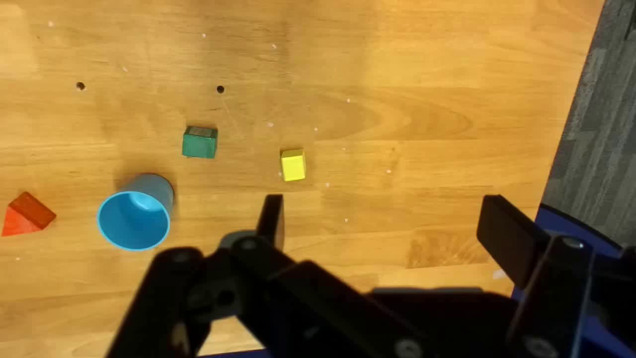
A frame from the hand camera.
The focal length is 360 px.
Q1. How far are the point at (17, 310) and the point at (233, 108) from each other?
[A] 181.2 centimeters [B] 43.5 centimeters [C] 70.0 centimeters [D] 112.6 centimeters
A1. B

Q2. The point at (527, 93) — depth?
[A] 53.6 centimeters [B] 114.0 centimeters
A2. A

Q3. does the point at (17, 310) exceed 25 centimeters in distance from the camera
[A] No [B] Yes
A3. B

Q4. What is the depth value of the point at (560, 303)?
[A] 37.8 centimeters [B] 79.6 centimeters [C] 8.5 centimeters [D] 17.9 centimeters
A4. C

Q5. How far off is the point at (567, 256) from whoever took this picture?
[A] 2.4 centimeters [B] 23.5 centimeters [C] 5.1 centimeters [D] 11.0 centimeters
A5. D

